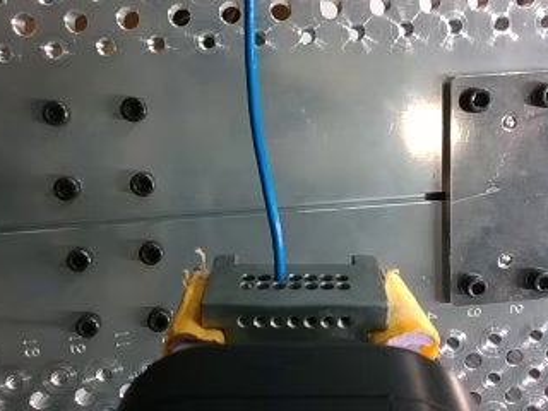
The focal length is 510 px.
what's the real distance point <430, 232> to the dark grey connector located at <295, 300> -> About 0.135 m apart.
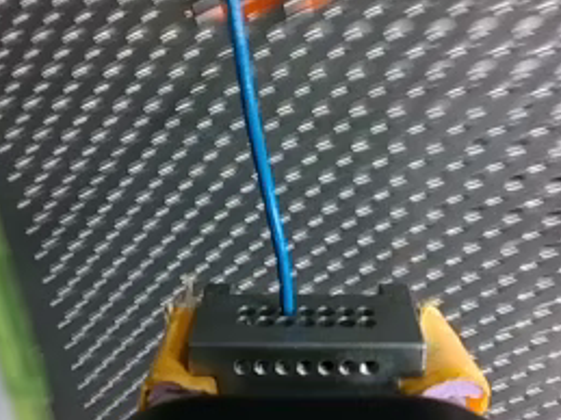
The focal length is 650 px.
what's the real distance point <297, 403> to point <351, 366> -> About 0.031 m apart.
